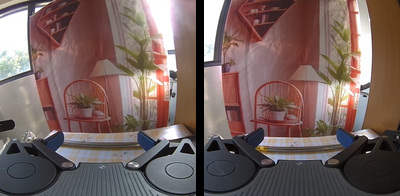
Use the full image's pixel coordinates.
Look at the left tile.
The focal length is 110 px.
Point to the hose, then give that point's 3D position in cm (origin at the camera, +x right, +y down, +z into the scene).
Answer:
(99,143), at (0.8, 22.7, 52.8)

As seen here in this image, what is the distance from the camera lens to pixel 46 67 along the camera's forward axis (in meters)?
0.968

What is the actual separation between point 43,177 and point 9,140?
1482 mm

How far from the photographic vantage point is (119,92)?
0.854 meters

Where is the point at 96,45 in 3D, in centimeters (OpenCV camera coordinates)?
(-1.0, -39.4, 79.1)

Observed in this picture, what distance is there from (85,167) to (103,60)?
821 millimetres

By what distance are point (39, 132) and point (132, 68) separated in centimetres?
137.1

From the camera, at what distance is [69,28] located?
0.800m

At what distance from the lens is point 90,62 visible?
84.4 centimetres

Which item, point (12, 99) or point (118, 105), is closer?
point (118, 105)

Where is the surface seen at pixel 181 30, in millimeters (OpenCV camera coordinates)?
(469, -401, 423)

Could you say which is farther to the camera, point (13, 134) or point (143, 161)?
point (13, 134)

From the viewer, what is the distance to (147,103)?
2.639 ft

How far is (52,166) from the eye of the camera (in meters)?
0.052

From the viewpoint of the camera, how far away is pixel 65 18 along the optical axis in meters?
0.779

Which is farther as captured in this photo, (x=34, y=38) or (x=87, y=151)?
(x=34, y=38)

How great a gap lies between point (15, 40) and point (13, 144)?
1888 millimetres

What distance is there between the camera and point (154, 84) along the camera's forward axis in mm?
749
